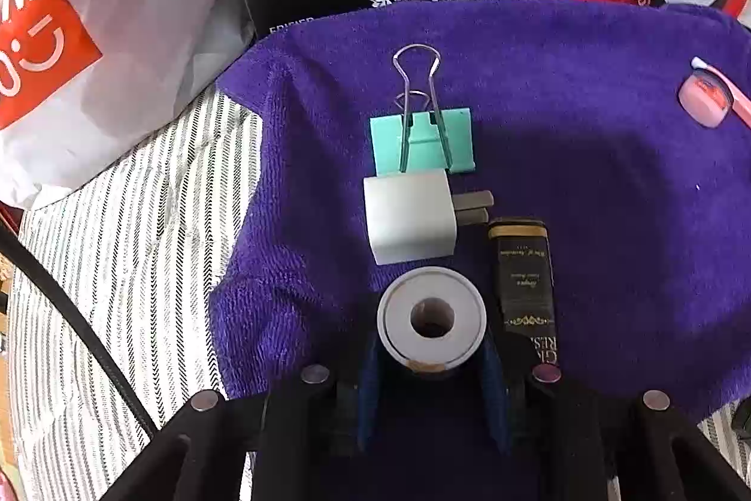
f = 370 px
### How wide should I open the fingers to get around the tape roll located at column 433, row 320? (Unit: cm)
3 centimetres

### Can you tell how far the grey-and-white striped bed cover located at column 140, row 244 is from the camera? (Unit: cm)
14 centimetres

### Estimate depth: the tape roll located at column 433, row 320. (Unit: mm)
104 millimetres

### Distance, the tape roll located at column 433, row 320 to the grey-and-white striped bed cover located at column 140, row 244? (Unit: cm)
15 centimetres

